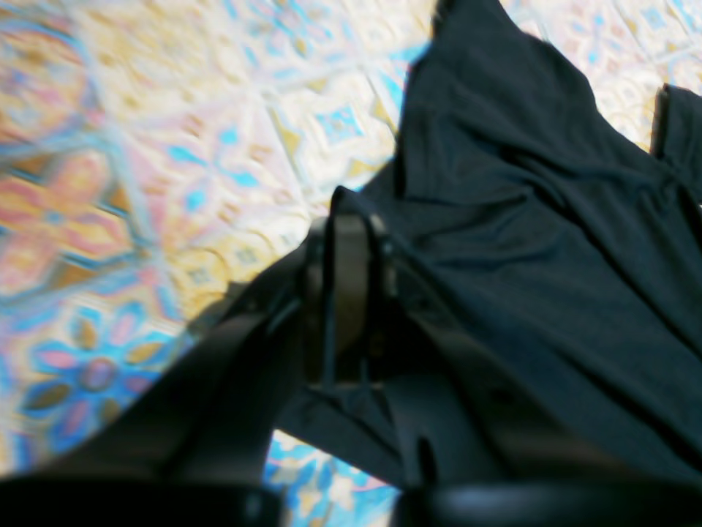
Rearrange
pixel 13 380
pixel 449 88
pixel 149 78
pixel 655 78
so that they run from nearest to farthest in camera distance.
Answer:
pixel 13 380 < pixel 149 78 < pixel 449 88 < pixel 655 78

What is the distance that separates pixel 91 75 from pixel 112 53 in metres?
0.021

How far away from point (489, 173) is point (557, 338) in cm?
12.6

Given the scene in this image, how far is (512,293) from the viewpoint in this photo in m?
0.273

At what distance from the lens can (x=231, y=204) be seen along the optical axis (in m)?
0.241

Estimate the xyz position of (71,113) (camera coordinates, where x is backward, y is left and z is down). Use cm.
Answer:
(-23.3, 16.6, -8.9)

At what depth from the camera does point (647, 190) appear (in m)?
0.331

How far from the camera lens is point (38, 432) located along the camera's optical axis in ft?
0.610

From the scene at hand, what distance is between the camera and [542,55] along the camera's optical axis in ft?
1.125

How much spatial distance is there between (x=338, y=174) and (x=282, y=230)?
0.180 feet

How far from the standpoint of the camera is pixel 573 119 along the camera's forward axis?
333 millimetres

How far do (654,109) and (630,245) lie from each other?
0.147 meters

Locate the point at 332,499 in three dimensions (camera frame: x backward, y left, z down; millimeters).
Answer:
(-210, 10, 126)

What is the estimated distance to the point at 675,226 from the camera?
32.8cm

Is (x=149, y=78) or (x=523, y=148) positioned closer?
(x=149, y=78)

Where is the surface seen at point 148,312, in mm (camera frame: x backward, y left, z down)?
(-213, 110, 27)

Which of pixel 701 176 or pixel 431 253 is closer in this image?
pixel 431 253

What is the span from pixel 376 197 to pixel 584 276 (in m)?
0.166

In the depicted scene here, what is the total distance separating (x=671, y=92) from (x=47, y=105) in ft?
1.616

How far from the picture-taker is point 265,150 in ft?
0.842

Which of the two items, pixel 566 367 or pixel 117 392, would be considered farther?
pixel 566 367

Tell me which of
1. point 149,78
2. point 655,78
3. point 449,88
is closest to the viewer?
point 149,78

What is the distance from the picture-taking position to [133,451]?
0.164 feet
